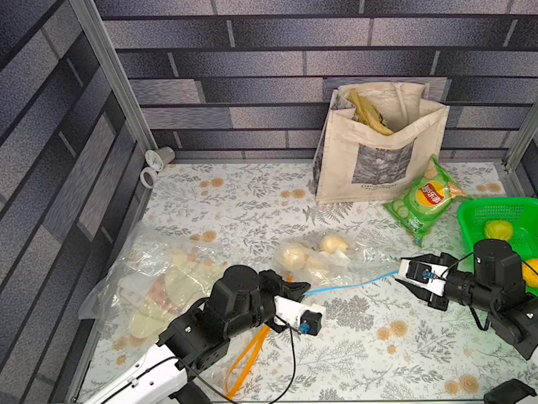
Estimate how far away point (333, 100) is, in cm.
99.6
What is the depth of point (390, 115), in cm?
111.1
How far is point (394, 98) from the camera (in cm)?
105.1
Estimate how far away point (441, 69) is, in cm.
102.9
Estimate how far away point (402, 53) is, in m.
0.996
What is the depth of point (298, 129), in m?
1.190
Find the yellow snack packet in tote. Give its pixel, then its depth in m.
(366, 111), 0.969 m
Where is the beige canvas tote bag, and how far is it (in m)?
(372, 141), 0.911 m
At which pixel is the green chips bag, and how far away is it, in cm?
(416, 210), 101.4 cm
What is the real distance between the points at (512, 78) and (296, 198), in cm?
70.8
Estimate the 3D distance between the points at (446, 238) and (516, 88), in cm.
47.9
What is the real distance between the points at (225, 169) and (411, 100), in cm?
61.7
